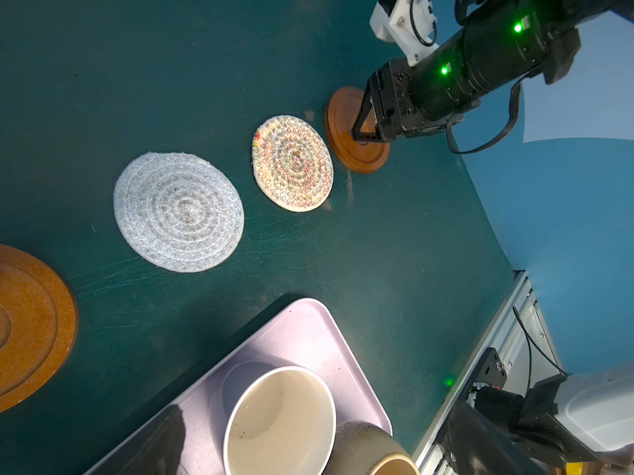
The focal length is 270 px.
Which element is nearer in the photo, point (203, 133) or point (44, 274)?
point (44, 274)

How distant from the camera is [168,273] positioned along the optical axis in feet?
0.772

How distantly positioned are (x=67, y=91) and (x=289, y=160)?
19.3 centimetres

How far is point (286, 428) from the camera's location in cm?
24.3

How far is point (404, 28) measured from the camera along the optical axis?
0.949ft

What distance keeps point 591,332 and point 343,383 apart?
1.862 ft

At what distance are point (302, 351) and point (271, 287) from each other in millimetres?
75

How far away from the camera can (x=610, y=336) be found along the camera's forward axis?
1.658ft

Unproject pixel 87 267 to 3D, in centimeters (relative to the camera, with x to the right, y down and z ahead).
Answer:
(-18.0, 2.2, 20.8)

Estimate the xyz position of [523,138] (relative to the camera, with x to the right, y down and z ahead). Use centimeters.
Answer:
(34.8, -15.4, 46.1)

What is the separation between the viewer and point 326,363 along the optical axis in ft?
0.978

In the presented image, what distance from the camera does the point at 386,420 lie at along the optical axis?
1.044ft

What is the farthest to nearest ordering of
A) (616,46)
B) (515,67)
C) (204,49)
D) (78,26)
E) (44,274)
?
(616,46), (204,49), (78,26), (515,67), (44,274)

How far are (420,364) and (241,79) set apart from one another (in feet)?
1.356

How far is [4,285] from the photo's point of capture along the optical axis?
0.178 m

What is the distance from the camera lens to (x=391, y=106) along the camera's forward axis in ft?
0.929
